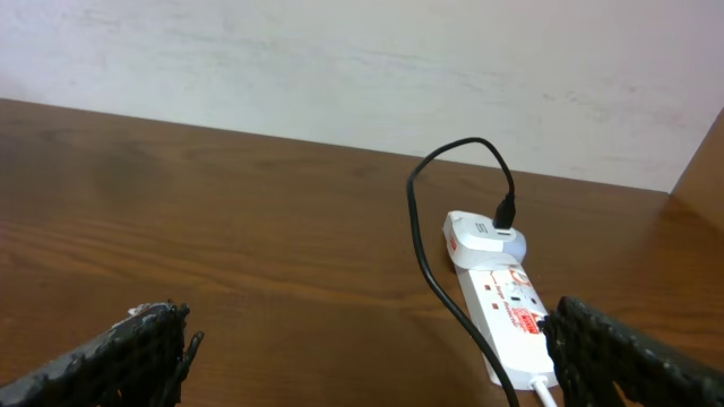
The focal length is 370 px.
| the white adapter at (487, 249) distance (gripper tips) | 26.6 centimetres |
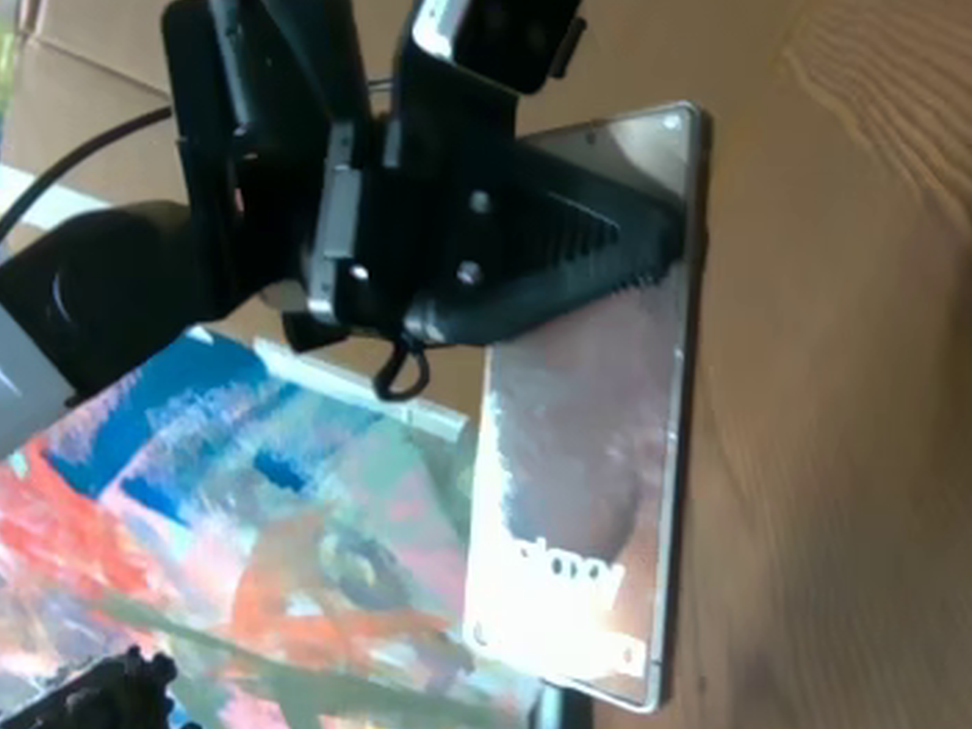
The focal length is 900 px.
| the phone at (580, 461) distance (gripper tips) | 16.3 centimetres |
